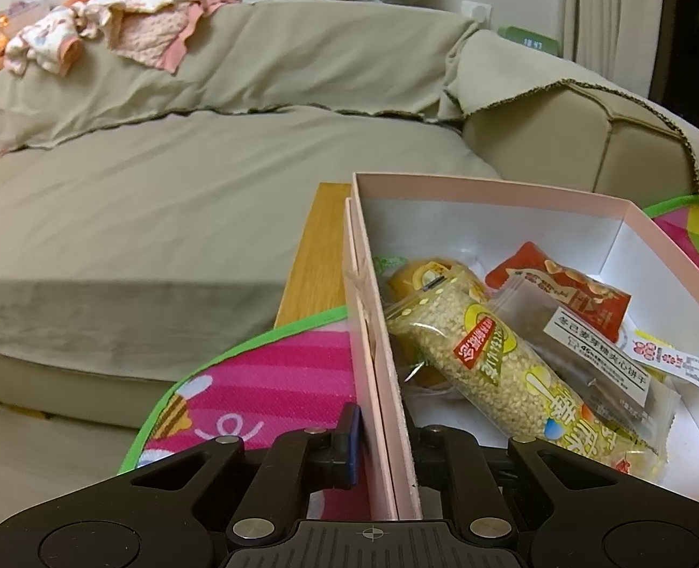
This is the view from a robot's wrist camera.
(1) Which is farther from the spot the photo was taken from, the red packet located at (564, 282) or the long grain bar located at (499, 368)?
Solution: Seen from the camera, of the red packet located at (564, 282) and the long grain bar located at (499, 368) the further one is the red packet.
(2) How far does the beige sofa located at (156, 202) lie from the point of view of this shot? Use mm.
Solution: Along the camera's viewing axis, the beige sofa located at (156, 202) is 487 mm out.
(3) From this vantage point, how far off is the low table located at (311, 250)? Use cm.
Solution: From the viewpoint of this photo, the low table located at (311, 250) is 28 cm away.
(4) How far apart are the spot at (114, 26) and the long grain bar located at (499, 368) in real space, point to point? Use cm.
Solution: The 3D distance between the spot at (114, 26) and the long grain bar located at (499, 368) comes to 106 cm.
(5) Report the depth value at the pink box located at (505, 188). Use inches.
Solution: The pink box located at (505, 188) sits 8 in from the camera.
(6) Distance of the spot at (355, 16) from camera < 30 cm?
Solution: no
